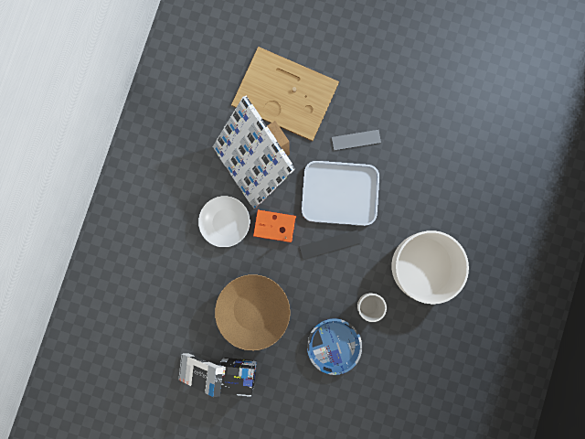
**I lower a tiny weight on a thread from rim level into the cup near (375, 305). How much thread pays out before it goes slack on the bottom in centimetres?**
~5.7 centimetres

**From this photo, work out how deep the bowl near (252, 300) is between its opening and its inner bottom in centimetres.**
~5.5 centimetres

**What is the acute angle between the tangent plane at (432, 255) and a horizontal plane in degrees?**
~0°

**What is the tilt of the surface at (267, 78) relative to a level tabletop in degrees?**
~0°

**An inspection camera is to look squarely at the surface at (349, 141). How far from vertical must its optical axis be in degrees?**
~0°

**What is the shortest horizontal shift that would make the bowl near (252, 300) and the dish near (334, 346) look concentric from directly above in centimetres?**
~19.1 centimetres

